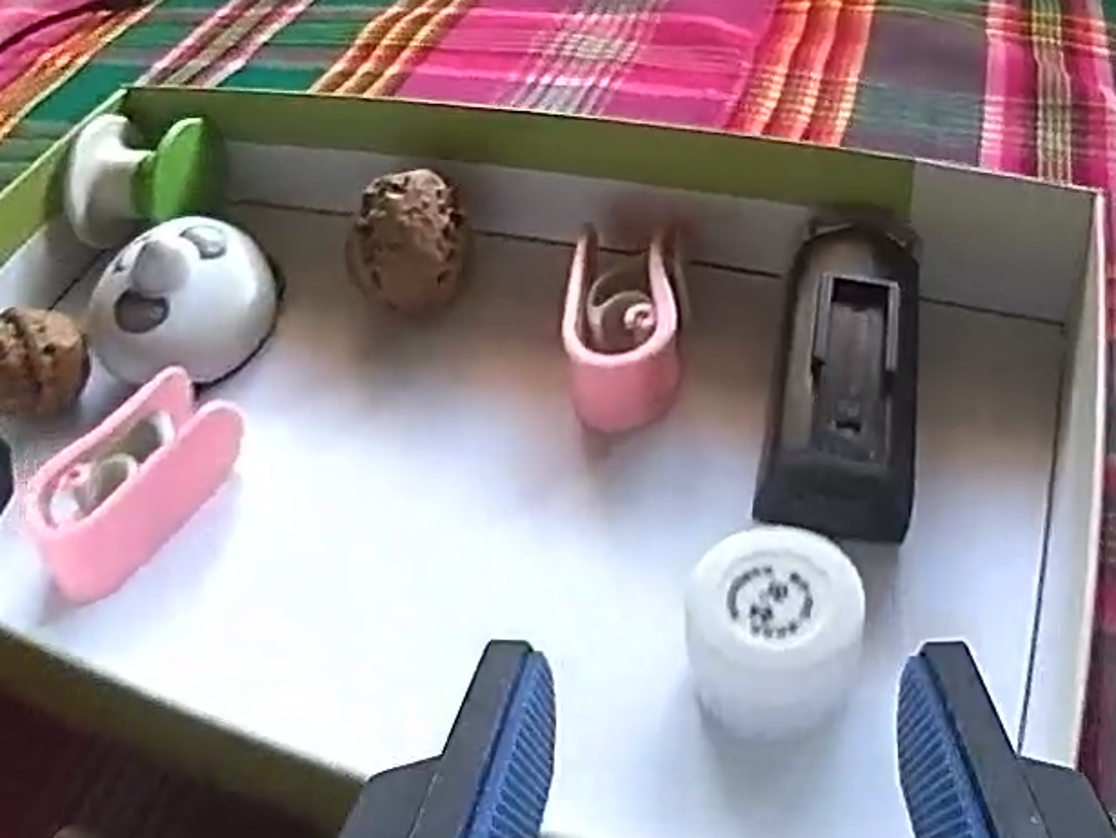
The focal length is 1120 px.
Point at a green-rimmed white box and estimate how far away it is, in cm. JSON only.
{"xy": [415, 506], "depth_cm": 20.0}
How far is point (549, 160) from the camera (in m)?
0.235
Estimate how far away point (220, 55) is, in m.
0.334
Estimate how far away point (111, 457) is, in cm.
19.1
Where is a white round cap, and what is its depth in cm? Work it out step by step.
Position in the image: (778, 597)
Edge pixels: (775, 528), (775, 737)
Size in the image = 737 − 528 = 209 px
Actual size ≈ 3.2 cm
Depth = focal length × actual size ÷ size in the image = 1120 × 3.2 ÷ 209 = 17.1 cm
